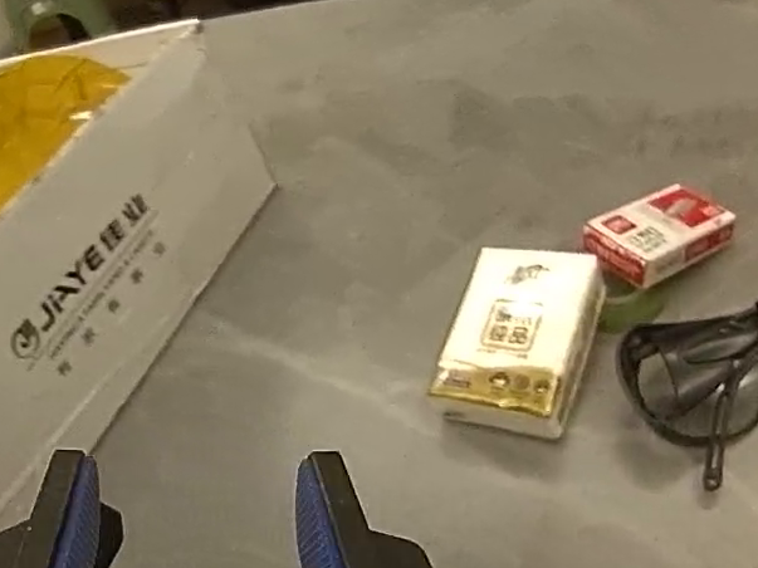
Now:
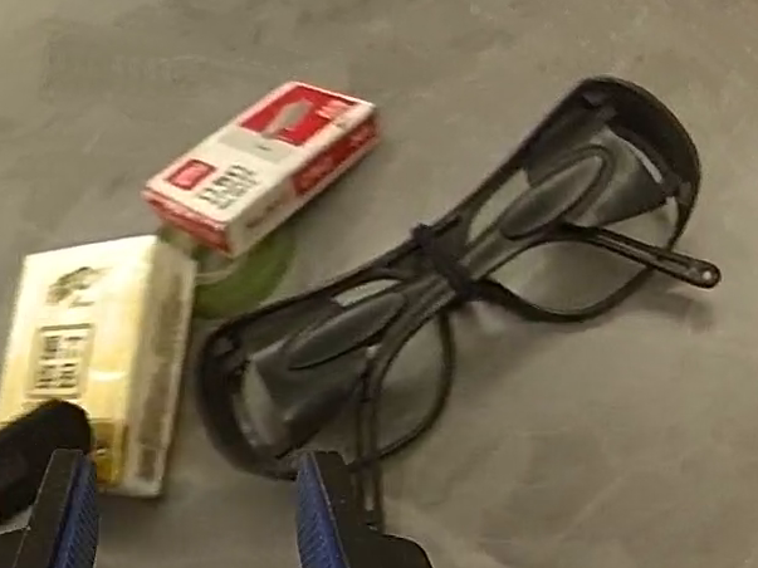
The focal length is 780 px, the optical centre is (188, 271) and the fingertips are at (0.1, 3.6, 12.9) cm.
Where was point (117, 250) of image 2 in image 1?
[568, 259]
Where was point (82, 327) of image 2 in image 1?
[534, 304]
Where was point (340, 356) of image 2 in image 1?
[717, 360]
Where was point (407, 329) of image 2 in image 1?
[757, 356]
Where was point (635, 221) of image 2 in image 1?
out of view
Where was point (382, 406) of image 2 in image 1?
[733, 402]
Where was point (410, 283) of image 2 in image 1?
out of view
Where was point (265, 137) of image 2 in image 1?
[667, 215]
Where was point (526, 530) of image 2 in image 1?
out of view
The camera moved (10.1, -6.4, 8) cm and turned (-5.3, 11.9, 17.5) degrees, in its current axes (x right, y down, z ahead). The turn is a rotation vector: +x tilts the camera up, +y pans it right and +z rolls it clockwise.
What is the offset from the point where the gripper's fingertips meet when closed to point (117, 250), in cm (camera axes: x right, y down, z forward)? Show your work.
Match in image 1: (568, 259)
Lens distortion: too large to triangulate
Estimated depth ≈ 23.4 cm
Right of the camera = (x − centre x) × depth / focal length = (117 − 188) × 23.4 / 780 = -2.1 cm
Down from the camera = (y − centre y) × depth / focal length = (250 − 271) × 23.4 / 780 = -0.6 cm
Offset = (right, down, depth) − fingertips = (-2.1, -0.6, 23.4) − (0.1, 3.6, 12.9) = (-2.2, -4.2, 10.5) cm
Between the fingers? no
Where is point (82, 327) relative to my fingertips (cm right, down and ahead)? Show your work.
Match in image 1: (534, 304)
Lens distortion: too large to triangulate
Estimated depth ≈ 22.8 cm
Right of the camera = (x − centre x) × depth / focal length = (82 − 188) × 22.8 / 780 = -3.1 cm
Down from the camera = (y − centre y) × depth / focal length = (327 − 271) × 22.8 / 780 = 1.6 cm
Offset = (right, down, depth) − fingertips = (-3.1, 1.6, 22.8) − (0.1, 3.6, 12.9) = (-3.2, -2.0, 9.9) cm
Between the fingers? no
